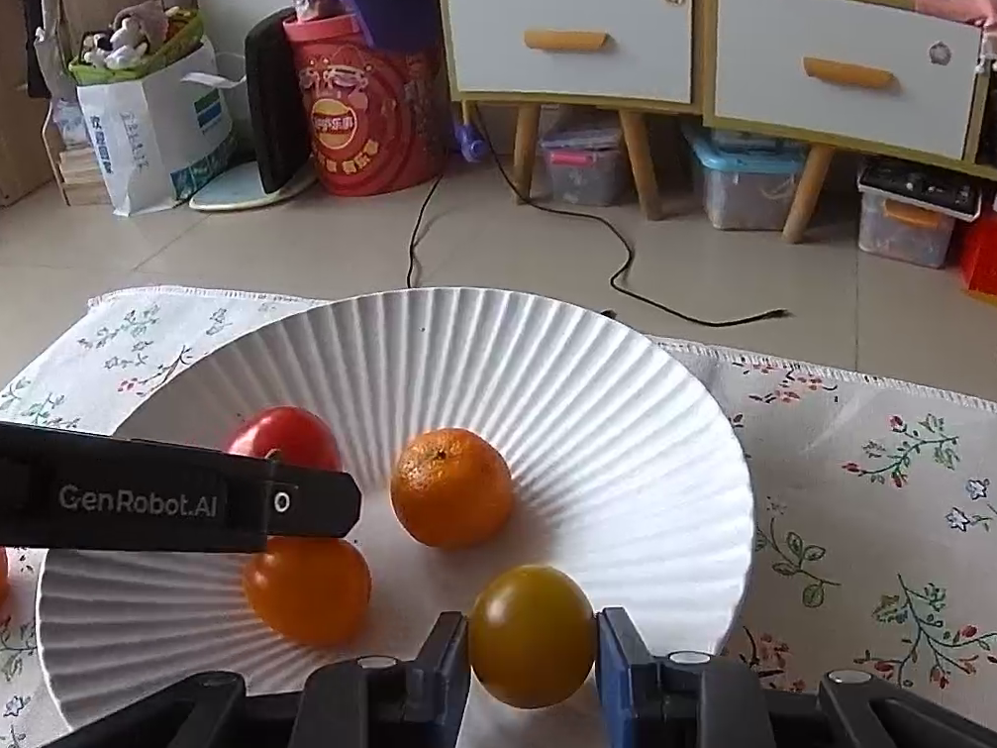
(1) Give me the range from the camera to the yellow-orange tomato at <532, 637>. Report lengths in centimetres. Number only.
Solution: 13.6
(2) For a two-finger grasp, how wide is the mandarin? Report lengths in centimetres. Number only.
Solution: 3.7
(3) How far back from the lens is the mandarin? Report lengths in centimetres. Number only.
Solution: 21.3
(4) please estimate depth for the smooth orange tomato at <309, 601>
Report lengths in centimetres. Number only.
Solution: 19.2
